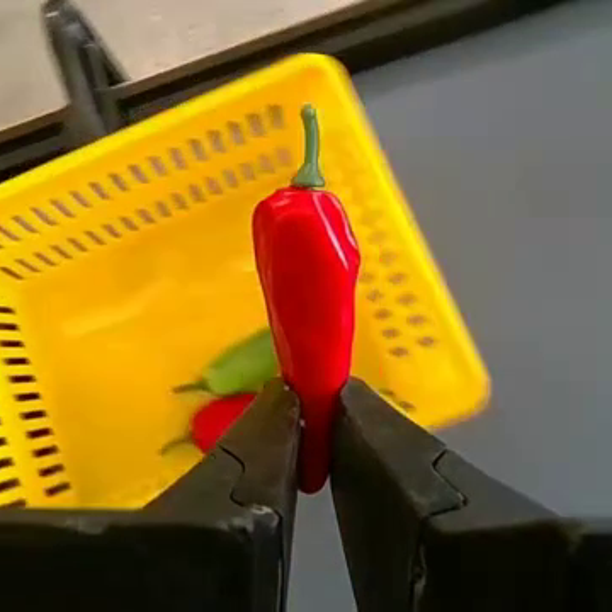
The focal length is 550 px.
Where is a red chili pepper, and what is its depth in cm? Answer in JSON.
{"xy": [306, 289], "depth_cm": 9.3}
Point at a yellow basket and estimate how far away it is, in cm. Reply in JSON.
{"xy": [24, 323], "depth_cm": 21.6}
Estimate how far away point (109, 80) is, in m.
0.244
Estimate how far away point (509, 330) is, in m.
0.199
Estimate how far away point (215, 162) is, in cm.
19.1
